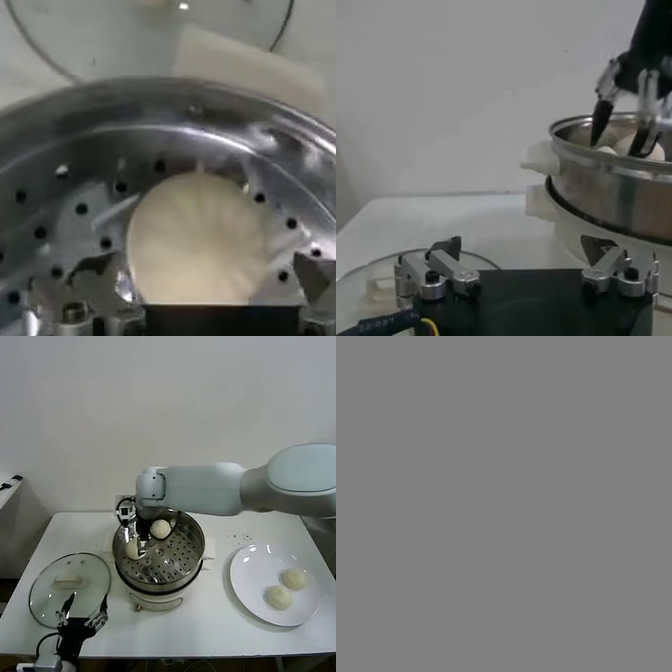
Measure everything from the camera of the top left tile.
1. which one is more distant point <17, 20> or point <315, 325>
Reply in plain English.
Point <17, 20> lies farther out.
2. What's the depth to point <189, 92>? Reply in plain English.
Roughly 9.7 inches.
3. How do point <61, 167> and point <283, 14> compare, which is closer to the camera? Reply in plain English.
Point <61, 167> is nearer the lens.
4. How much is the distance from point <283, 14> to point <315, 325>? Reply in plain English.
They're about 14.3 inches apart.
